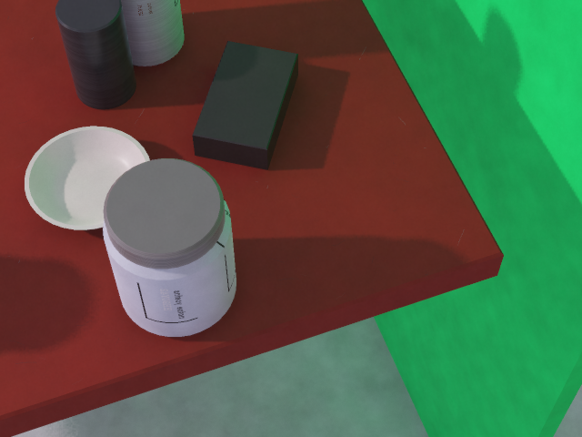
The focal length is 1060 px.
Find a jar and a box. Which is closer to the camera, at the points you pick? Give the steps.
Jar: pixel (170, 247), depth ≈ 57.1 cm
Box: pixel (245, 105), depth ≈ 71.5 cm
Comparison: 57.1 < 71.5
Closer to the camera: jar
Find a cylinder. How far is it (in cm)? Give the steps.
Position in the image: (97, 51)
Opposite edges: (67, 57), (129, 46)
Size in pixels = sqrt((129 - 67)^2 + (57 - 46)^2) = 63 px
Real size ≈ 4.1 cm
Distance from the camera = focal length * real size / size in pixels = 1060 * 4.1 / 63 = 69.0 cm
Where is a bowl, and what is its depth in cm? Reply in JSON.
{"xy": [79, 175], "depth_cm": 70.8}
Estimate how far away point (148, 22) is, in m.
0.723
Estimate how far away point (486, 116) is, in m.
0.898
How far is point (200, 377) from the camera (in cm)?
144.6
